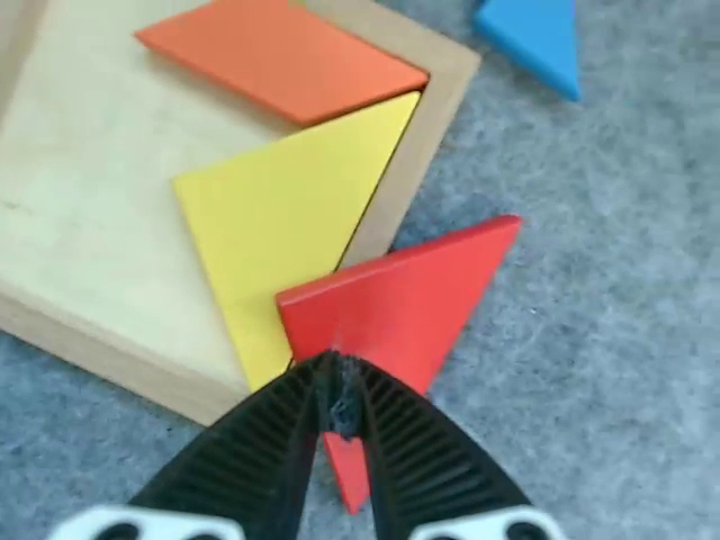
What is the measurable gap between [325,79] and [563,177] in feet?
0.253

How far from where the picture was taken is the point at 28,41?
0.158m

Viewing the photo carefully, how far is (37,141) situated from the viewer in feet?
0.525

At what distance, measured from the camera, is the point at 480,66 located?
0.155 metres

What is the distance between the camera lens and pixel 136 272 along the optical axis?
0.160 m

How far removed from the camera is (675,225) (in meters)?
0.155

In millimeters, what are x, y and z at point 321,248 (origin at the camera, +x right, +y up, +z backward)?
(-10, 5, -155)

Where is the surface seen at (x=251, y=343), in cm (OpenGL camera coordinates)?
(-3.2, -2.4, -15.7)

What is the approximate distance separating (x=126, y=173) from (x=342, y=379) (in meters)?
0.096

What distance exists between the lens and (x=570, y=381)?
15.9cm

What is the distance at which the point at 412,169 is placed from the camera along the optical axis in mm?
154

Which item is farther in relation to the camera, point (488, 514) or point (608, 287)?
point (608, 287)

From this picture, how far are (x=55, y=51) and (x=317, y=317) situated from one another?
0.116m

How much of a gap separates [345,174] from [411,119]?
1.01 inches

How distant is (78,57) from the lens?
159mm

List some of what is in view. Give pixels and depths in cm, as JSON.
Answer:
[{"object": "red triangle", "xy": [405, 298], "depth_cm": 14.9}, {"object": "yellow triangle", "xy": [281, 214], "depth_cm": 15.5}, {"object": "light blue triangle", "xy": [536, 39], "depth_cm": 14.9}, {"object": "orange parallelogram", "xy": [281, 55], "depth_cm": 15.3}]

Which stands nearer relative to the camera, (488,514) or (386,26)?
(488,514)
